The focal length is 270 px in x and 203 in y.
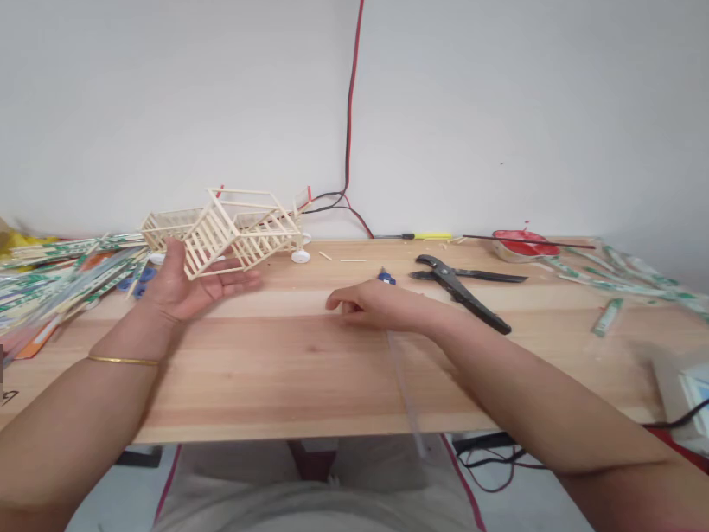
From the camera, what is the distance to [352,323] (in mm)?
361

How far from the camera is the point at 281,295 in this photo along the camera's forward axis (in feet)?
1.321

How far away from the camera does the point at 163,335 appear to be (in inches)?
10.79

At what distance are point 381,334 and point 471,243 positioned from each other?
1.150ft

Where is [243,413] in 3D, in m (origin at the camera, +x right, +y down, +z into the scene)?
(-0.116, 0.203, 0.282)

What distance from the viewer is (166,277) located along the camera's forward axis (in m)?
0.269

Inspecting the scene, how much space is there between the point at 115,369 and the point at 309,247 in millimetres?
366

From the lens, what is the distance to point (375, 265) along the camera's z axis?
502 millimetres

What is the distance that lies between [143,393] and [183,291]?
13.4 centimetres

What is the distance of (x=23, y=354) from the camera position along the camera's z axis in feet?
0.880

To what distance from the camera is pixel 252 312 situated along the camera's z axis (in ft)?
1.220

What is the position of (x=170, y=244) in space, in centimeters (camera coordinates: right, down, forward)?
(-19.6, -2.9, 26.0)

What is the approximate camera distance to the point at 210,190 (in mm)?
226

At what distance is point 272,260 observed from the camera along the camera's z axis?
47.4 cm

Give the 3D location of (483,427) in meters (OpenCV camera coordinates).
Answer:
(0.124, 0.214, 0.326)
